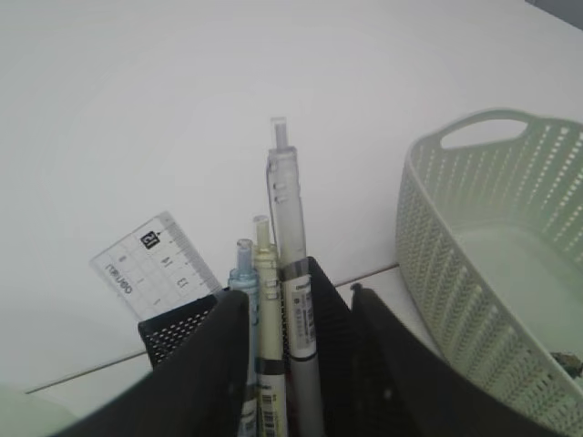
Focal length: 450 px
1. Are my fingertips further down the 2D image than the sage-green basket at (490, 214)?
Yes.
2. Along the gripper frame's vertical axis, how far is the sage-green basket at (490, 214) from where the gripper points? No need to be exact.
Down: 6 cm.
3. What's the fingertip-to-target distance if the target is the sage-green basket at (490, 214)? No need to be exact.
~27 cm.
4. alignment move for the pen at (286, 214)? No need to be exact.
Left: 0 cm, up: 1 cm.
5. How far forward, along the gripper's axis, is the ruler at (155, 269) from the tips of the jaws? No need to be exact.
~3 cm.
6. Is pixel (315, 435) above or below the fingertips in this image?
Below.
